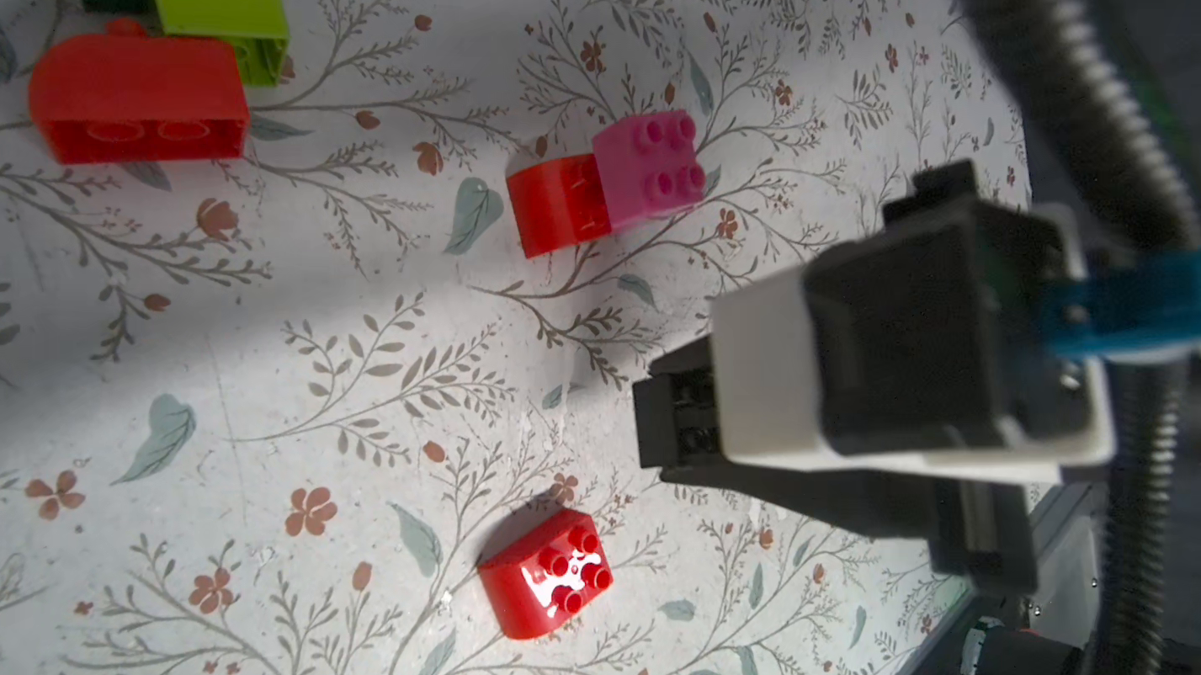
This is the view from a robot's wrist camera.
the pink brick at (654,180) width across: 35 mm
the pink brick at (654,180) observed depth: 195 mm
